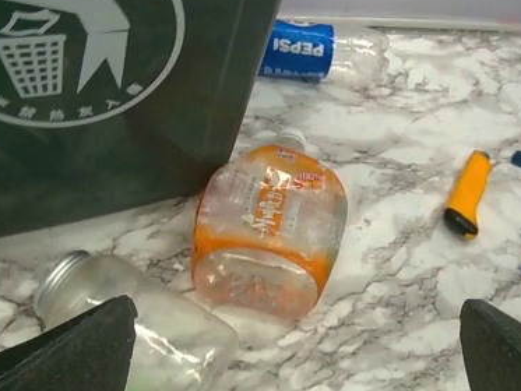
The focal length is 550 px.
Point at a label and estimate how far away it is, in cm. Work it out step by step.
Location: (299, 48)
Edge pixels: (294, 77), (300, 23)
Size in pixels = sqrt((300 - 294)^2 + (77 - 23)^2) = 54 px
True size: about 5.6 cm
Depth = focal length * true size / size in pixels = 550 * 5.6 / 54 = 57.0 cm
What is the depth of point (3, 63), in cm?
28.2
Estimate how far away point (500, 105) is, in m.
0.700
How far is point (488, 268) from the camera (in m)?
0.540
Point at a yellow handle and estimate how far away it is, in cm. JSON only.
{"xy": [461, 214], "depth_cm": 53.7}
